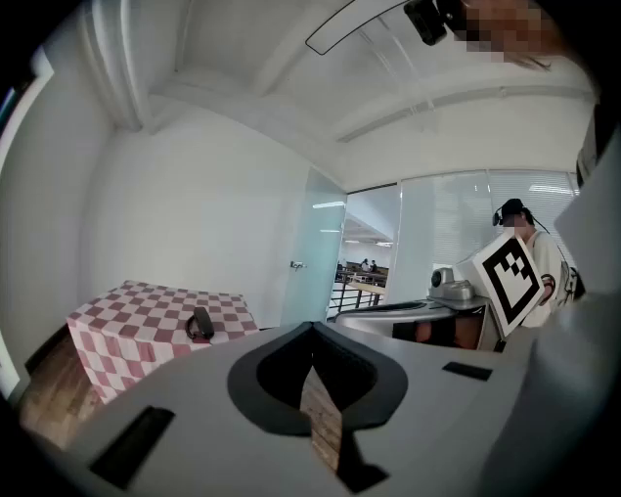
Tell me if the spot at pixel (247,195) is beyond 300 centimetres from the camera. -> no
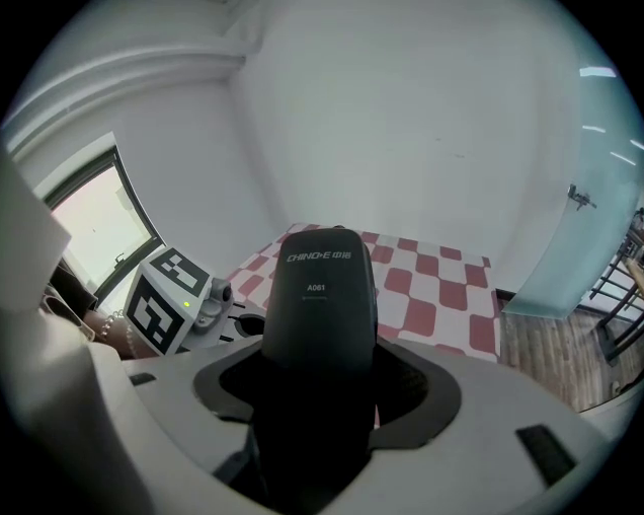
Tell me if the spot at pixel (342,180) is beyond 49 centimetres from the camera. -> yes
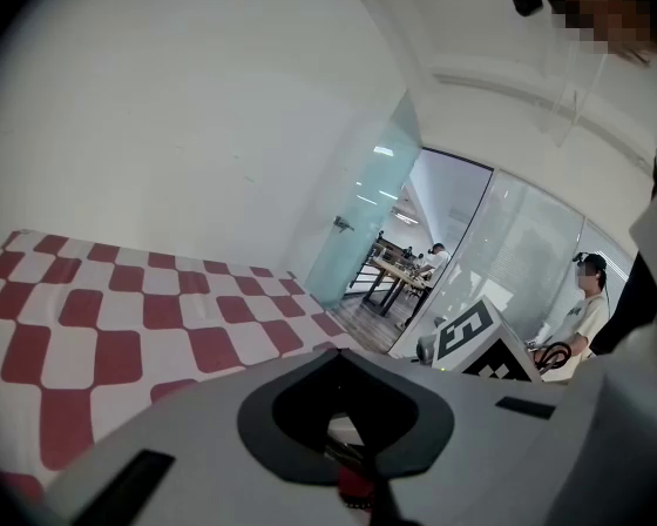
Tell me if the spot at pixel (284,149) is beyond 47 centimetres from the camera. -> yes
